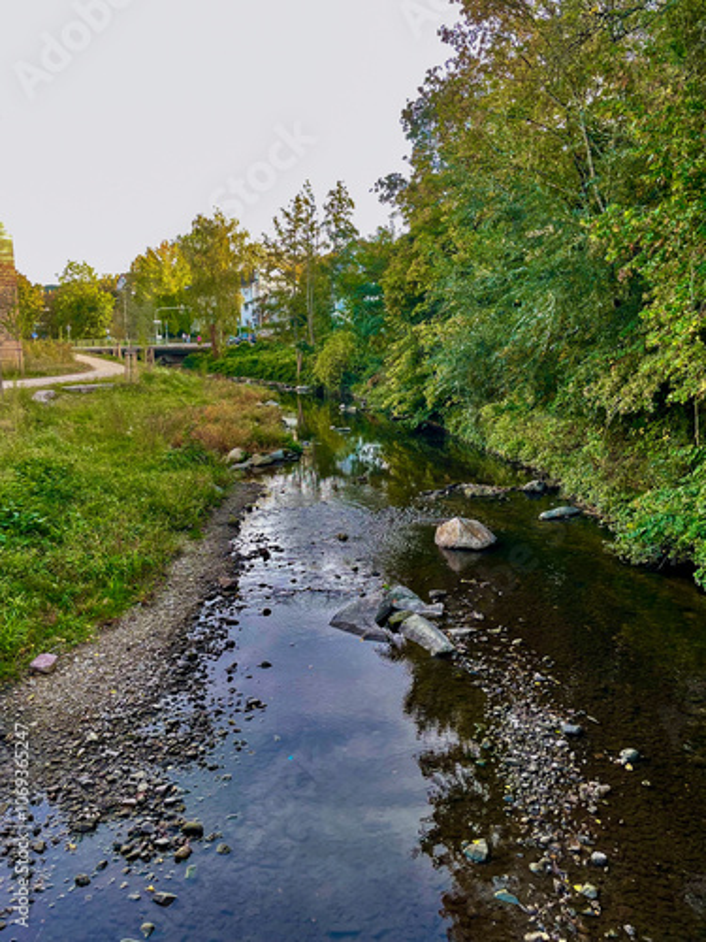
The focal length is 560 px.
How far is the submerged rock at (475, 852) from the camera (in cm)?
529.3
